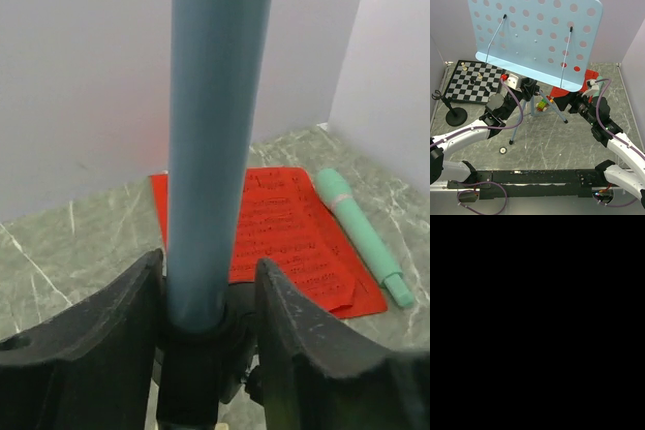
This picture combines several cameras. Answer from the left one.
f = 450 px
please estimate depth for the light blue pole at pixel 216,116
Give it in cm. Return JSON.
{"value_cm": 9.3}
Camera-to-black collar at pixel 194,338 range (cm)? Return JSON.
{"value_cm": 13.2}
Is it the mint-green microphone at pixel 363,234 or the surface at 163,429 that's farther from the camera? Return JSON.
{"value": "mint-green microphone at pixel 363,234"}
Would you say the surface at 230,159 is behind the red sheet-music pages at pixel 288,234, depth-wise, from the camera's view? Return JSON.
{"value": false}
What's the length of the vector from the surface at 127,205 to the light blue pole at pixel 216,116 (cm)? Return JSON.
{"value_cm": 54.1}
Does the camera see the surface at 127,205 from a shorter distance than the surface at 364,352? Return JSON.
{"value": false}
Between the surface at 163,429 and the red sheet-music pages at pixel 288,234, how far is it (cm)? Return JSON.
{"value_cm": 47.8}
